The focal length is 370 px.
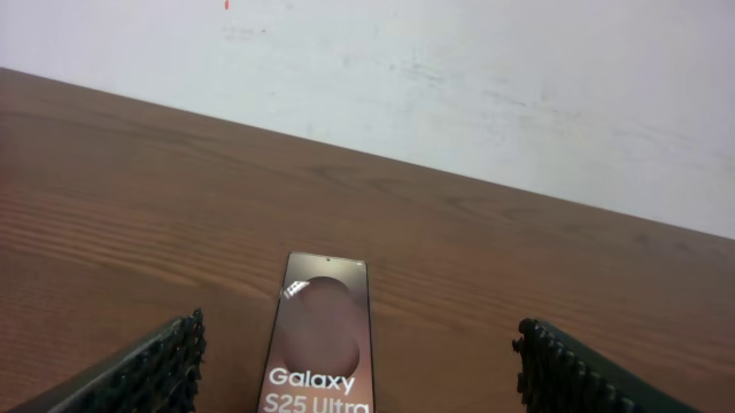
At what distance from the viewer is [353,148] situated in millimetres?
617

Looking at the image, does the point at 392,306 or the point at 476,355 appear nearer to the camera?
the point at 476,355

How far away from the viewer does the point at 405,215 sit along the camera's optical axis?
0.485 metres

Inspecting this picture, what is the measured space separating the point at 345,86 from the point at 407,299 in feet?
1.148

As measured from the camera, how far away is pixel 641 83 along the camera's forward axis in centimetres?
56.9

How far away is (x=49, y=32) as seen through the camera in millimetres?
528

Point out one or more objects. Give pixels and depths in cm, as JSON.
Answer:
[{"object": "phone", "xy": [322, 333], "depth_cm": 29.4}, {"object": "pale wall", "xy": [461, 69], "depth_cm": 55.2}]

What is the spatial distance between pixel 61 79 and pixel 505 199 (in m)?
0.716

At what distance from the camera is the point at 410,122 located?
1.946 ft

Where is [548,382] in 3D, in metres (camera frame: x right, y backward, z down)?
(0.040, -0.082, 0.039)

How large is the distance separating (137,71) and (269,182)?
0.974 feet

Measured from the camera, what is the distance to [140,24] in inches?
20.57

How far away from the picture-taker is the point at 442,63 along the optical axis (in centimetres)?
54.7

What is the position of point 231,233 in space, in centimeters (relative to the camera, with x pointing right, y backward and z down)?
(-13.8, -37.0, 2.6)

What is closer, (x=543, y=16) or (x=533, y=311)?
(x=533, y=311)

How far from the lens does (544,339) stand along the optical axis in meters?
0.084

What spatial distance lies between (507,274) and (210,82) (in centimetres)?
49.7
